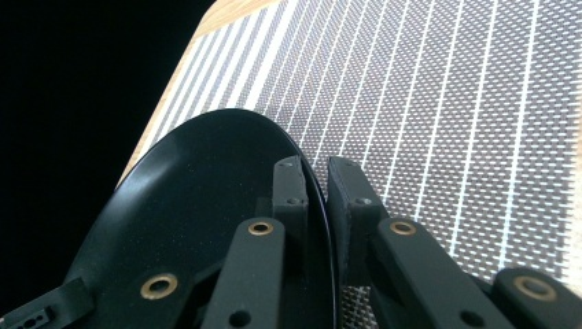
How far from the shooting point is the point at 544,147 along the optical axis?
8.7 cm

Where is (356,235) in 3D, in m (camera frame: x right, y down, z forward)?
(0.017, 0.018, 0.075)

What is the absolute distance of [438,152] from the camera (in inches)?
4.17

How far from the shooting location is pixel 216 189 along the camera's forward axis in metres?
0.178

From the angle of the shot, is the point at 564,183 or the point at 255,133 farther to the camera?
the point at 255,133

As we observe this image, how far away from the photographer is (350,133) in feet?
0.442

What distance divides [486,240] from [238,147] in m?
0.126

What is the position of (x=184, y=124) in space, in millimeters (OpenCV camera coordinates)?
(-67, -26, 190)

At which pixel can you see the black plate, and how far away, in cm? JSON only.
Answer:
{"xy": [198, 206], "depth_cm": 18.4}

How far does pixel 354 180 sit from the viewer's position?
0.282ft

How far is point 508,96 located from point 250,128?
0.366 feet

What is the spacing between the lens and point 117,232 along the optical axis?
20.9 cm

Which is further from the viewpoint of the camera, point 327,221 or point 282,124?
point 282,124

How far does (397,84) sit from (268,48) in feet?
0.380

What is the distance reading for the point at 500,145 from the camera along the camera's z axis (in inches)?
3.72

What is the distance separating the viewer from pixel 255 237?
0.064 meters

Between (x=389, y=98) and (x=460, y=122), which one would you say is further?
(x=389, y=98)
